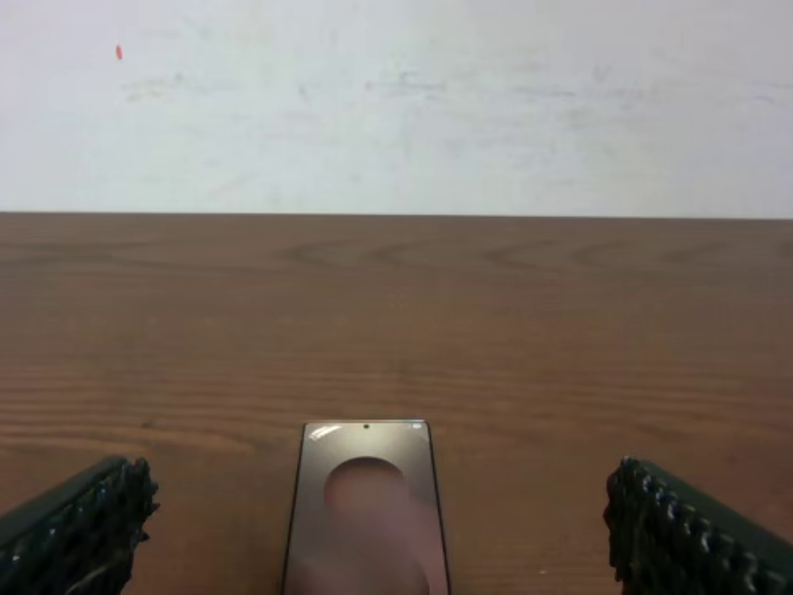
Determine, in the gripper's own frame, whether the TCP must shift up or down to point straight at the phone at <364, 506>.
down

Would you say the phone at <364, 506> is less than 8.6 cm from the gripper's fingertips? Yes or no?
no

